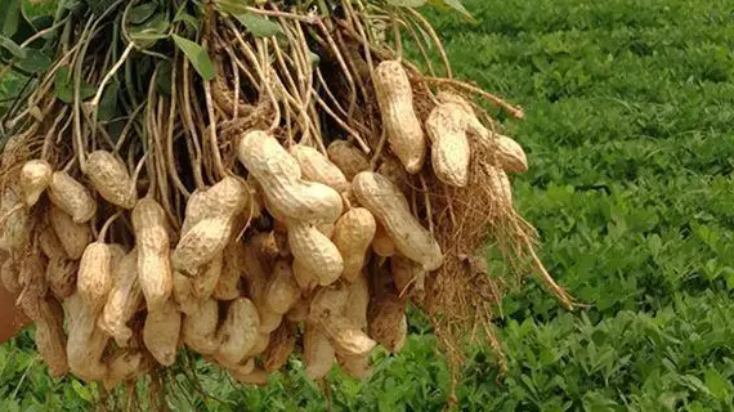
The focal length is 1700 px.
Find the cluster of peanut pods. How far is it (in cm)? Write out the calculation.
Pixel: (249, 250)
Edges: (21, 304), (523, 169)
Span in the image = sqrt((523 - 21)^2 + (304 - 169)^2) = 520 px
Physical span ≈ 18.9 cm
Depth = focal length * physical span / span in the image = 1700 * 18.9 / 520 = 61.8 cm
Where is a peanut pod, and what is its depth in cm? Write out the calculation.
Pixel: (399, 113)
Edges: (385, 61), (415, 173)
Span in the image = sqrt((415 - 385)^2 + (173 - 61)^2) = 116 px
Physical span ≈ 4.3 cm
Depth = focal length * physical span / span in the image = 1700 * 4.3 / 116 = 63.0 cm
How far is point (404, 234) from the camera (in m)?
0.611
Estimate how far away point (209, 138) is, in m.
0.630
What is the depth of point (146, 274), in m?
0.591
